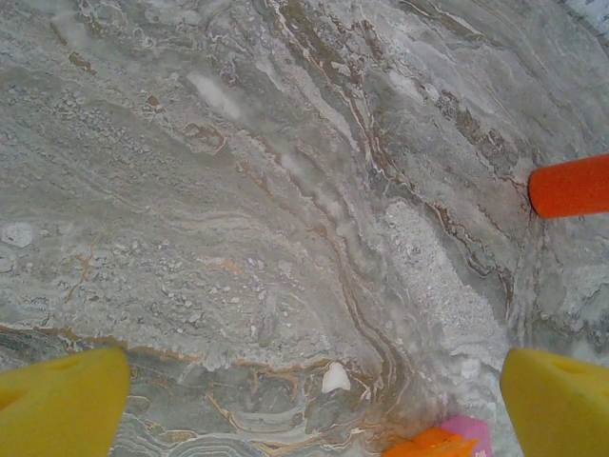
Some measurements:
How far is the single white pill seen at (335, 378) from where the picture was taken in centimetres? Looks like 22.8 cm.
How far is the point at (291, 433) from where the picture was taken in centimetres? Looks like 20.9 cm.
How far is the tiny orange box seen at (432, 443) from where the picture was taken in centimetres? Looks like 24.3 cm.
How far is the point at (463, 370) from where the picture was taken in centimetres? Looks like 29.2 cm.
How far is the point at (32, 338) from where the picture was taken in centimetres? Looks like 15.2 cm.
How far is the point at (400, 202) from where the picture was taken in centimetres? Looks like 27.3 cm.
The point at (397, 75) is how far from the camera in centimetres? Its depth is about 28.6 cm.
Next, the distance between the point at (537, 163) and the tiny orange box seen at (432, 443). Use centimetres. roughly 30.0 cm
